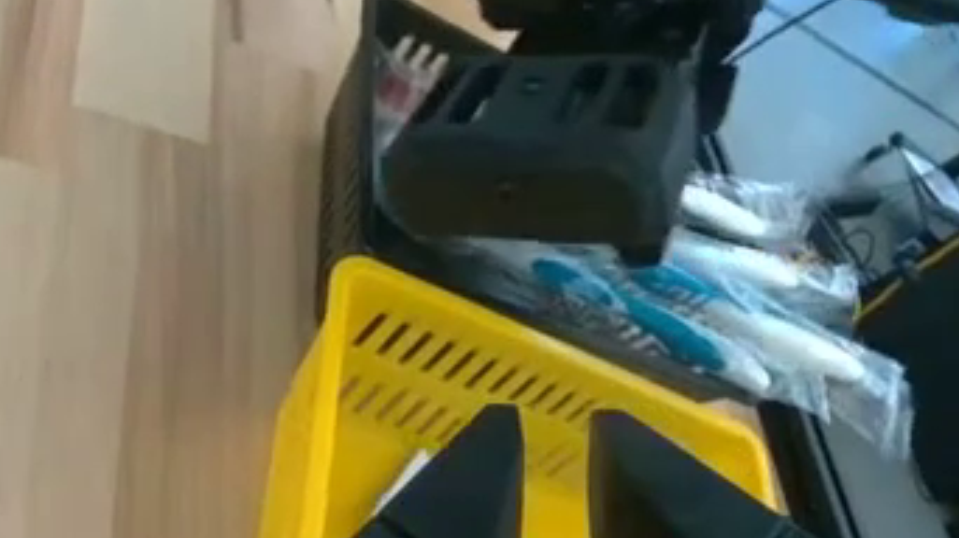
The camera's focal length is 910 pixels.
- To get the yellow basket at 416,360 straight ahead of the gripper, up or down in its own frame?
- Down.
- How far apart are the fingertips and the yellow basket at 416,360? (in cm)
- Roughly 13.8 centimetres.
